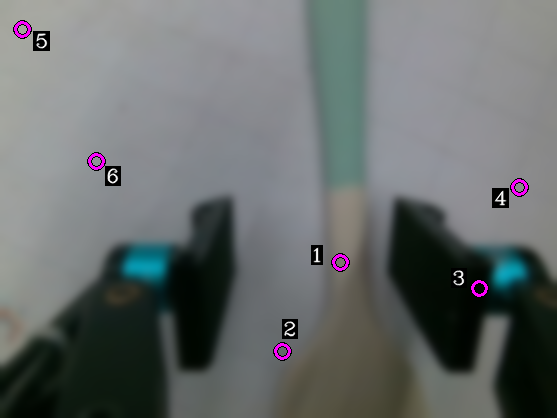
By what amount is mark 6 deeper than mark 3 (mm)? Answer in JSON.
{"estimate_mm": 46}
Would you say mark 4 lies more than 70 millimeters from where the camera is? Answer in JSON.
{"estimate": true}
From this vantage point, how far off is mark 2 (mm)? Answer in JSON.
{"estimate_mm": 107}
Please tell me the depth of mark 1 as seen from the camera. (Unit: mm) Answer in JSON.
{"estimate_mm": 111}
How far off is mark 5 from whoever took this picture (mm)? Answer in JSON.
{"estimate_mm": 117}
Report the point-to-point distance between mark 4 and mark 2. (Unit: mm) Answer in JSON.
{"estimate_mm": 88}
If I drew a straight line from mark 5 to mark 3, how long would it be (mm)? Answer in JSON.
{"estimate_mm": 144}
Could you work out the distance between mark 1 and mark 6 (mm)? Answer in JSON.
{"estimate_mm": 78}
